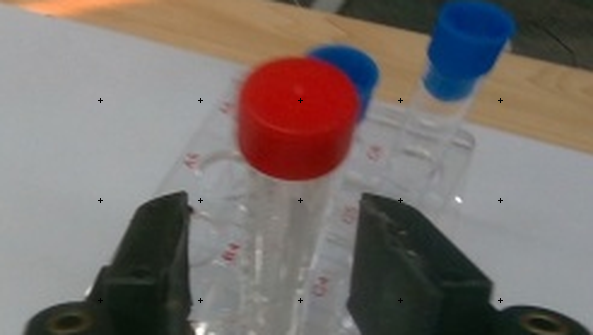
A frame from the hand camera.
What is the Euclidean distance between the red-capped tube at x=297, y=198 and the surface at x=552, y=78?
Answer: about 29.4 cm
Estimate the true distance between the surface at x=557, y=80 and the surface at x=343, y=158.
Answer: about 29.1 cm
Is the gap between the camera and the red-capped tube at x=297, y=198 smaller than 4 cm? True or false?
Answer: false
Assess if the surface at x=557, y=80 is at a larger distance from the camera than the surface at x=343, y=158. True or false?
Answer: true
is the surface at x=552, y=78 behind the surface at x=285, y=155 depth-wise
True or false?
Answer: true
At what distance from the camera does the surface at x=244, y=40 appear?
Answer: about 34.7 cm
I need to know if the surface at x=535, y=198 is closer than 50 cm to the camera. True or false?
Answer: true
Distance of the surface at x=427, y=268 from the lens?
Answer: about 7.7 cm
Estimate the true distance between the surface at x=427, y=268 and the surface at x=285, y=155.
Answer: about 2.8 cm
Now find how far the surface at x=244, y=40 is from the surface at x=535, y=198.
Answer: about 19.6 cm
